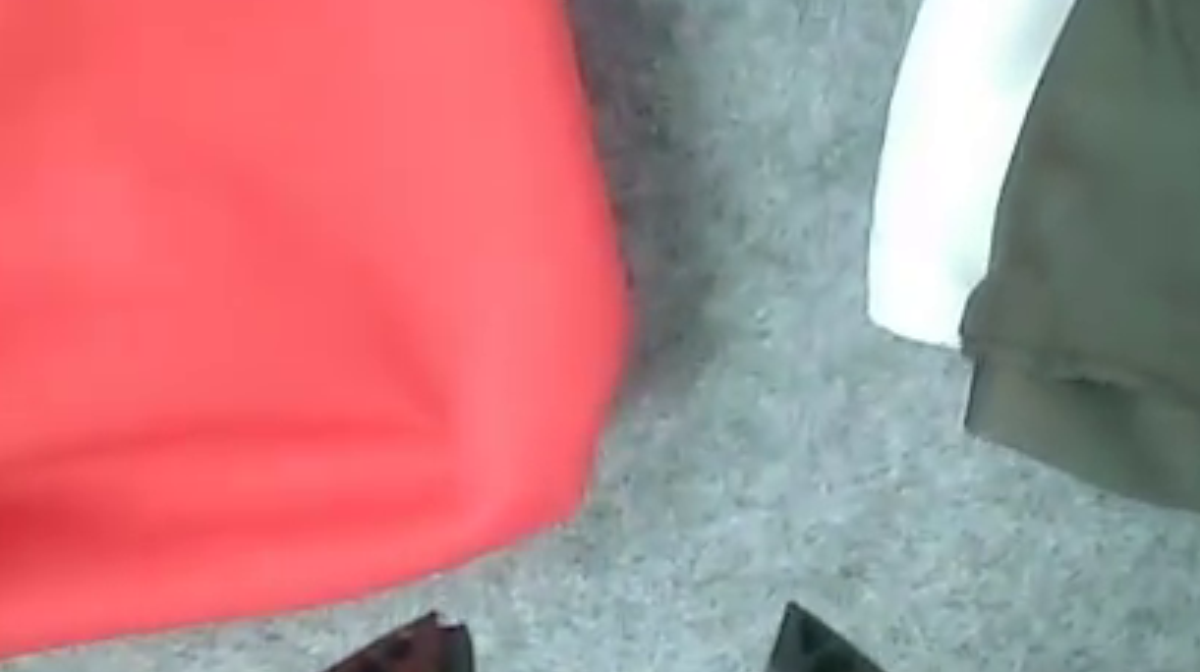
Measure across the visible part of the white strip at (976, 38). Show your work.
True size ≈ 1.7 cm
Endpoints: (918, 16), (1044, 65)
Size in pixels = sqrt((1044 - 918)^2 + (65 - 16)^2) = 135 px
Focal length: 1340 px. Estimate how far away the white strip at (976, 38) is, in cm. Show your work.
Distance = focal length * true size / size in pixels = 1340 * 1.7 / 135 = 16.9 cm
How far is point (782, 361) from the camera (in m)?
0.203
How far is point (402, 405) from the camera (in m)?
0.199
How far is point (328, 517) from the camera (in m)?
0.205
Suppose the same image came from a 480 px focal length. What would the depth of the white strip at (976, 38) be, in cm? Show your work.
Distance = focal length * true size / size in pixels = 480 * 1.7 / 135 = 6.0 cm
